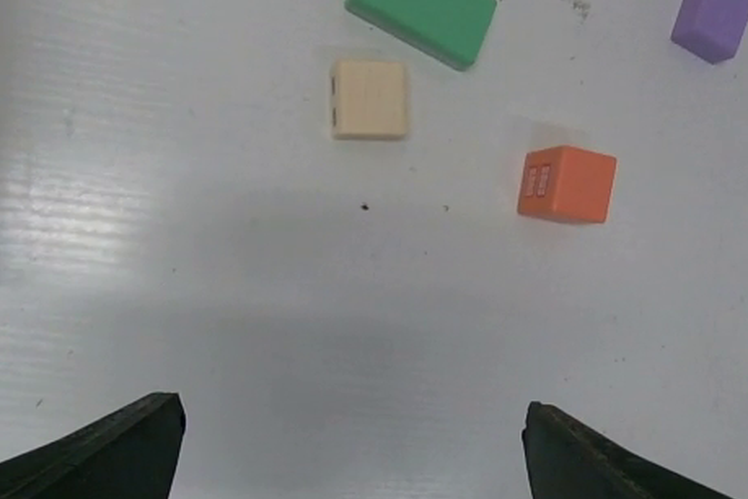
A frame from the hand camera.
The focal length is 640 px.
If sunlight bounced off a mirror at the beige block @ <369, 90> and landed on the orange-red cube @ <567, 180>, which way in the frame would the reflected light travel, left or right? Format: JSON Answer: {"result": "right"}
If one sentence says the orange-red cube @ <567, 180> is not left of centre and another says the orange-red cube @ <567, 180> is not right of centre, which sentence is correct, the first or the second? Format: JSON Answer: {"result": "the first"}
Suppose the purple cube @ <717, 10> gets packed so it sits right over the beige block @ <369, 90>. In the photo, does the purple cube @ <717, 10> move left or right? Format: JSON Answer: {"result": "left"}
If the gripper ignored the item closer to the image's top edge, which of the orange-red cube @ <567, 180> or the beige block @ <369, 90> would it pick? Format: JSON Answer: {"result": "the orange-red cube"}
